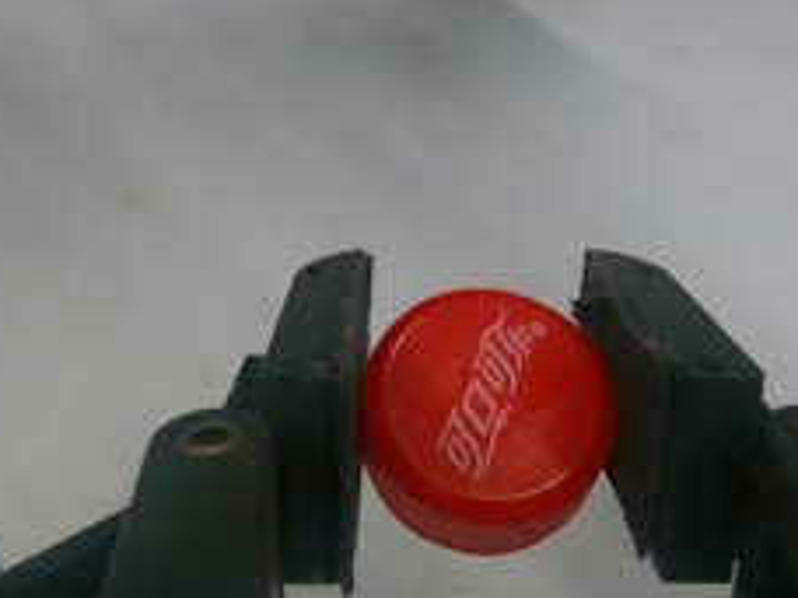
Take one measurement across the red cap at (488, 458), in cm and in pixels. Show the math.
Real span ≈ 3.0 cm
Endpoints: (488, 288), (488, 554)
Span in the image = 554 - 288 = 266 px
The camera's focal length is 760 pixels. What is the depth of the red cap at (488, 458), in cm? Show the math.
Depth = focal length · real span / span in the image = 760 · 3.0 / 266 = 8.6 cm
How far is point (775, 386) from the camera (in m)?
0.171
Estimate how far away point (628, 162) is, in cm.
20.4
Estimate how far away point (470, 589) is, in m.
0.153
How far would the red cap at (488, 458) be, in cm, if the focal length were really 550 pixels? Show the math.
Depth = focal length · real span / span in the image = 550 · 3.0 / 266 = 6.2 cm
